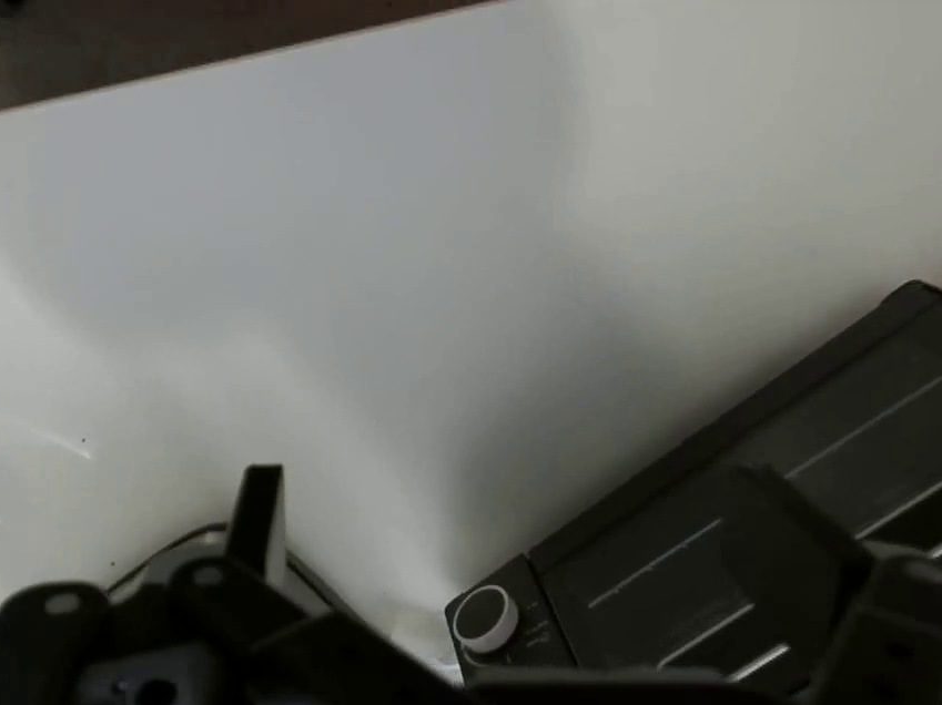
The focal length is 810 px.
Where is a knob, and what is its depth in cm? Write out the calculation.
Location: (487, 613)
Edges: (461, 644), (508, 596)
Size in the image = √((508 - 461)² + (644 - 596)²) = 67 px
Real size ≈ 4.2 cm
Depth = focal length · real size / size in the image = 810 · 4.2 / 67 = 50.8 cm
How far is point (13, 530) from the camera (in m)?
0.575
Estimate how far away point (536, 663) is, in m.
0.480
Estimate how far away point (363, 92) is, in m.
0.466
